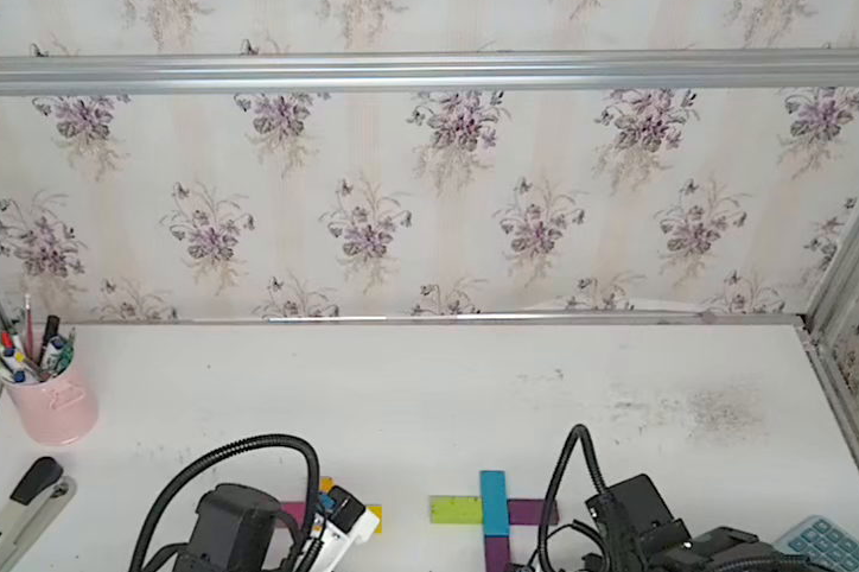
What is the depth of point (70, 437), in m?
1.109
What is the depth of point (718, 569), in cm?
64.3
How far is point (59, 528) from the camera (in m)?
1.031
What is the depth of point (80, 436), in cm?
111.1
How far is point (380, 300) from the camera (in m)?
1.250
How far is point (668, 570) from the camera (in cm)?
68.4
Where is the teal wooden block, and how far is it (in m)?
(492, 485), 1.057 m
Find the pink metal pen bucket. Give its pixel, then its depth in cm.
(63, 408), 104.7 cm
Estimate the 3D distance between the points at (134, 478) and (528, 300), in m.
0.608
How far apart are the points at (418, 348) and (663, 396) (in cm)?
35.2
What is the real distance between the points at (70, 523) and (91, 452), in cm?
10.8
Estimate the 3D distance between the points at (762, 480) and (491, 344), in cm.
40.7
